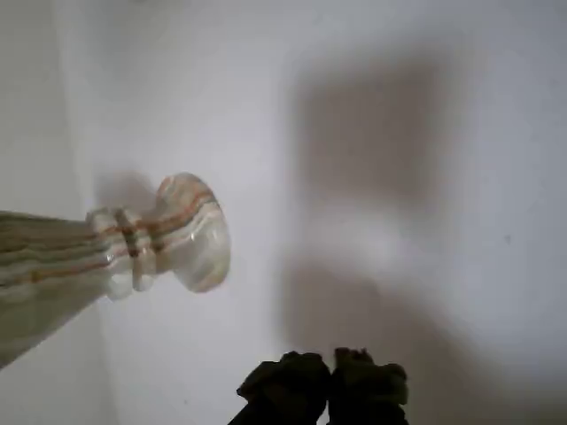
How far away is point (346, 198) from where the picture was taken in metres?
0.123

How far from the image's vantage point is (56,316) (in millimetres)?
125

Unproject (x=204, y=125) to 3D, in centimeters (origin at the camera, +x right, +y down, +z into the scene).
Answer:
(-3.1, -6.1, 17.4)

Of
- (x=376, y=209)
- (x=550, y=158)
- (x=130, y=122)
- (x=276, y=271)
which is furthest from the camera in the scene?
(x=130, y=122)

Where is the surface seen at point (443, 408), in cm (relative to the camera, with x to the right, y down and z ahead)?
(7.1, 6.8, 11.8)

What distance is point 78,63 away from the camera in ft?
0.907

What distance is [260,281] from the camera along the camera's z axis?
0.174m

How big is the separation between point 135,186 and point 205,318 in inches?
4.88

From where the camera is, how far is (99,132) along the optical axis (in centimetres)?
28.3

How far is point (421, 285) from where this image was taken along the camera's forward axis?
112mm

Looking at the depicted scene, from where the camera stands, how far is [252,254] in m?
0.173

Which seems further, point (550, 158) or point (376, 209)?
point (376, 209)

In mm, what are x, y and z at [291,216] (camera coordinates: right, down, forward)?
(15, -8, 146)

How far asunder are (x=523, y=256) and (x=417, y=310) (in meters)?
0.039

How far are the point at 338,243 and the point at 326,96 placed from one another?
59mm

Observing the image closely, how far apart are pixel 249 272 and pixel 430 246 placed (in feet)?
0.325

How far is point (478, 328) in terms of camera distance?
10.2cm

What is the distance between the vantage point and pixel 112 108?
0.822ft

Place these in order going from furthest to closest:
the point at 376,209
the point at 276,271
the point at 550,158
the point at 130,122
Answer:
the point at 130,122
the point at 276,271
the point at 376,209
the point at 550,158

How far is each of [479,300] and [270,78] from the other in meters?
0.116

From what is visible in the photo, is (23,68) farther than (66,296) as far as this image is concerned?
Yes

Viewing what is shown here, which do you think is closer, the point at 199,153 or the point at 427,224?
the point at 427,224

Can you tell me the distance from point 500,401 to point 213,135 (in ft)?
0.551
